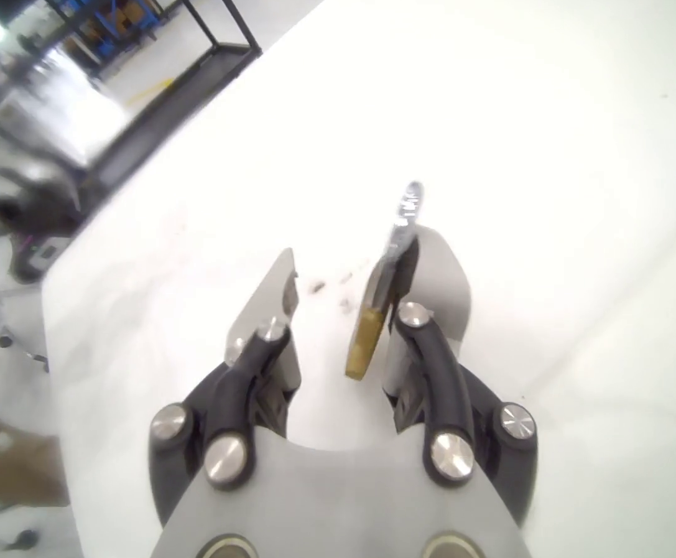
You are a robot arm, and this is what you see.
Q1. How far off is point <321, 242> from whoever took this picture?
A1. 20.1 cm

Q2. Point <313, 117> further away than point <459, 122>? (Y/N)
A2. Y

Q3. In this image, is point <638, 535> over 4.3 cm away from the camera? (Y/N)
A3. Y

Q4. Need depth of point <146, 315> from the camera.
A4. 23.7 cm

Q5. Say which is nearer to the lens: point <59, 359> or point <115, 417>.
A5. Point <115, 417>

